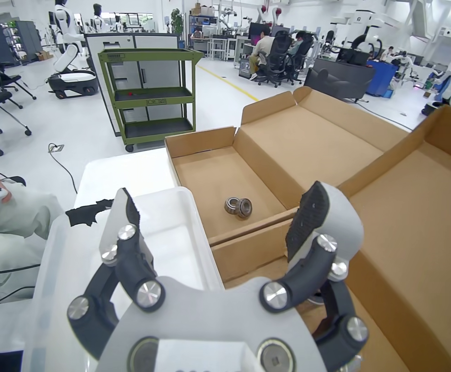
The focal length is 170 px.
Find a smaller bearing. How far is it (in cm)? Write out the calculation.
Position in the image: (245, 205)
Edge pixels: (244, 198), (244, 218)
Span in the image = 218 − 198 = 20 px
True span ≈ 3.9 cm
Depth = focal length × true span ÷ span in the image = 170 × 3.9 ÷ 20 = 33.1 cm
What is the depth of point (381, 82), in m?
2.831
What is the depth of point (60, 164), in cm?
133.2
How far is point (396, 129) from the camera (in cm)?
32.1
